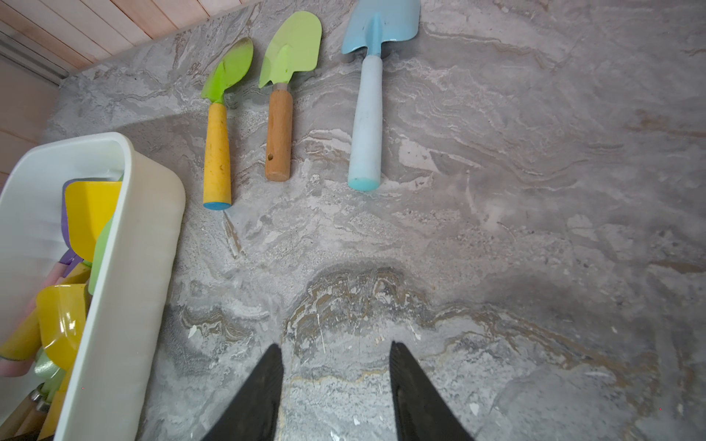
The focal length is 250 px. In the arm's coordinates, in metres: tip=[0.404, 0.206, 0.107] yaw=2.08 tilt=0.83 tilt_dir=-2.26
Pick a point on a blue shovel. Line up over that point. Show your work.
Blue shovel: pixel (367, 114)
Going straight down, the gripper lands at: (387, 330)
Error right in the image ≈ -0.002 m
Error up in the image ≈ 0.146 m
Image right, in the arm's axes = (cos(yaw), sin(yaw)) = (cos(2.08), sin(2.08)) = (-0.487, 0.873)
Image up, in the arm's axes = (-sin(yaw), cos(yaw)) = (-0.873, -0.487)
Move = error right · image right + error up · image up = -0.002 · (-0.487, 0.873) + 0.146 · (-0.873, -0.487) = (-0.126, -0.073) m
New position = tip + move = (0.404, 0.206) + (-0.126, -0.073) = (0.278, 0.133) m
Length of the move = √((-0.126)² + (-0.073)²) = 0.146 m
Lined up to begin with (within 0.02 m)? 0.146 ≥ 0.02, so no
